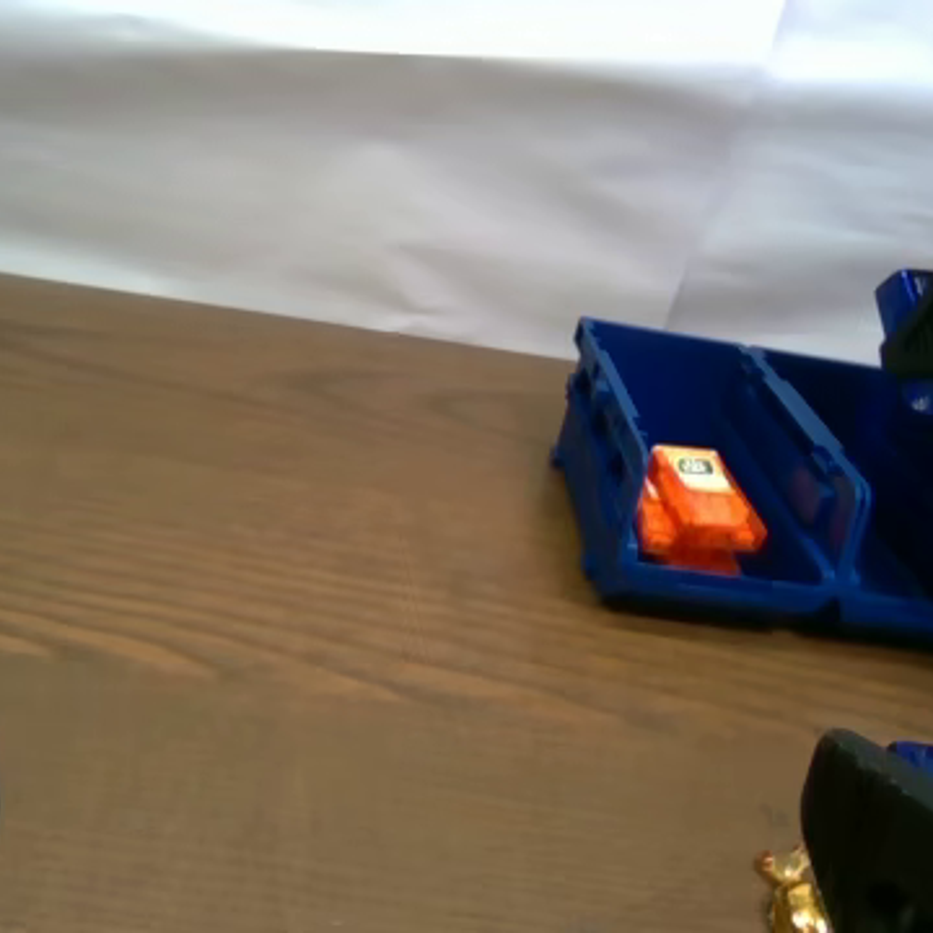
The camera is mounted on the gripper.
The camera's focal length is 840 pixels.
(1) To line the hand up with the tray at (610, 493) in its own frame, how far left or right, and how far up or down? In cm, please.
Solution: 8.9 centimeters to the right, 11.3 centimeters down.
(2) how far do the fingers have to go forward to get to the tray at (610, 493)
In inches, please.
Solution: Approximately 11.2 inches.
